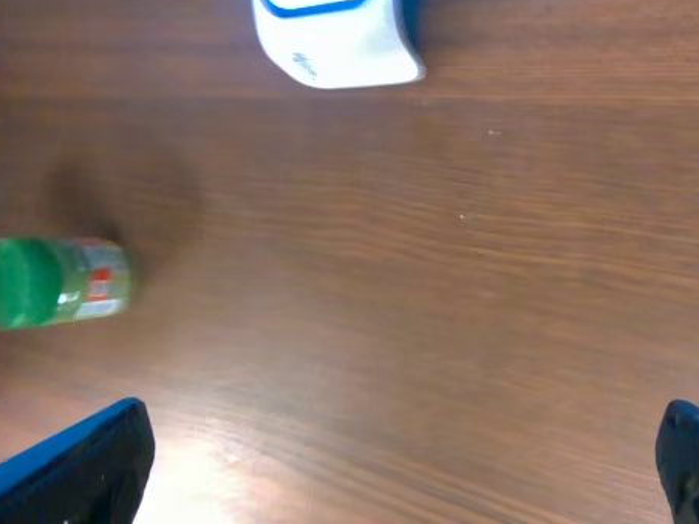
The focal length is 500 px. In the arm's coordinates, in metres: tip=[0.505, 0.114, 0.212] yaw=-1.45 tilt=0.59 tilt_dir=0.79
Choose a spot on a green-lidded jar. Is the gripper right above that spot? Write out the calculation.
Green-lidded jar: at (51, 282)
Going straight down, the gripper lands at: (542, 311)
Error right in the image ~ -0.332 m
Error up in the image ~ 0.011 m
Image right, in the arm's axes = (cos(yaw), sin(yaw)) = (cos(-1.45), sin(-1.45)) = (0.121, -0.993)
Image up, in the arm's axes = (-sin(yaw), cos(yaw)) = (0.993, 0.121)
Move = error right * image right + error up * image up = -0.332 * (0.121, -0.993) + 0.011 * (0.993, 0.121) = (-0.029, 0.331) m
New position = tip + move = (0.505, 0.114) + (-0.029, 0.331) = (0.476, 0.445) m
Length of the move = sqrt((-0.029)**2 + 0.331**2) = 0.332 m
Lined up (within 0.02 m)? 0.332 >= 0.02, so no
